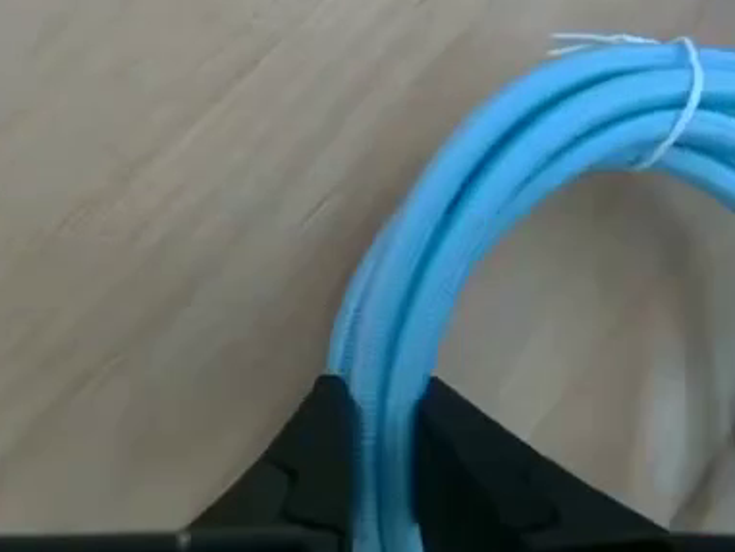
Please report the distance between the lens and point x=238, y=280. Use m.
0.109 meters.
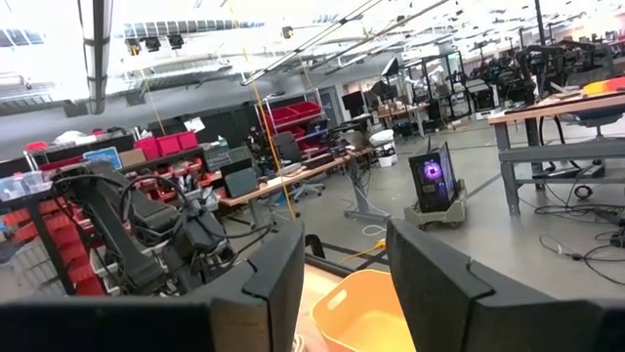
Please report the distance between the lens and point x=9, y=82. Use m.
3.565 meters.
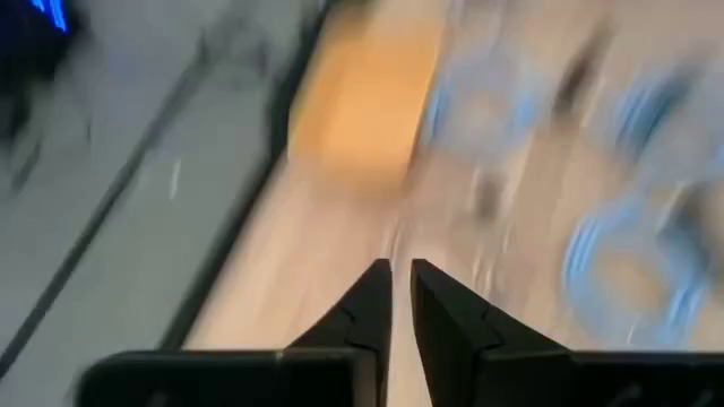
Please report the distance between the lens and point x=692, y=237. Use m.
0.385 meters.
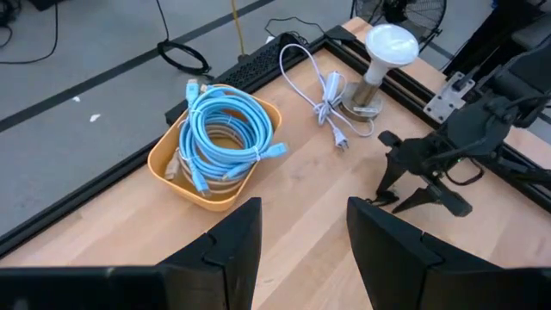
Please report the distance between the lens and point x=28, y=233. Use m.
0.397 meters.
